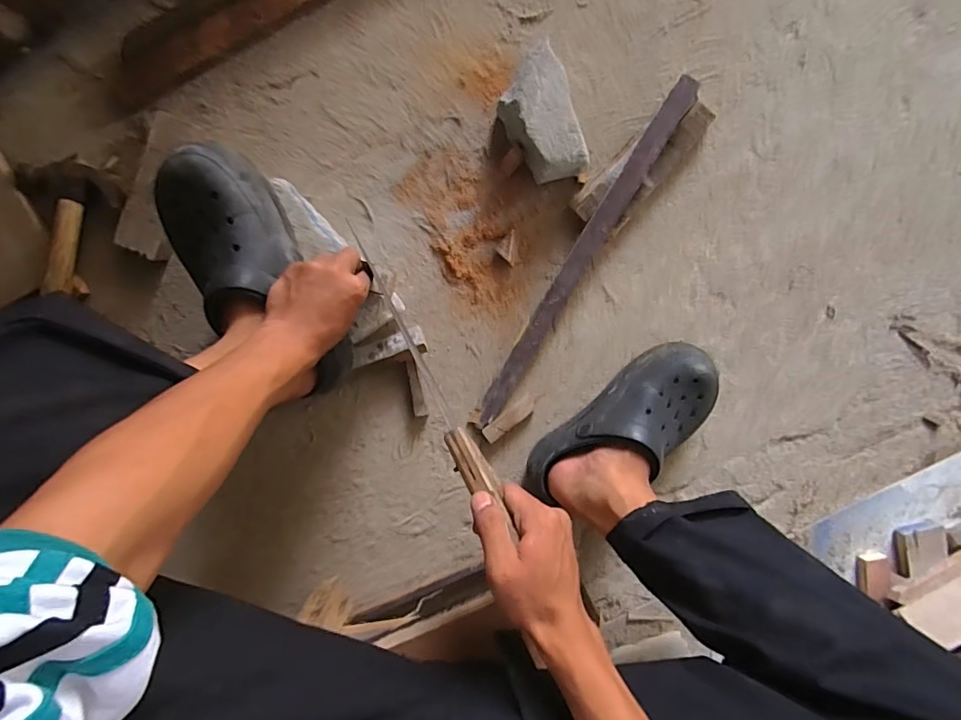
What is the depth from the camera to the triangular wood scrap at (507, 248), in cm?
62.9
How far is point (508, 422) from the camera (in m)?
0.639
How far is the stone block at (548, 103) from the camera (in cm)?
58.7
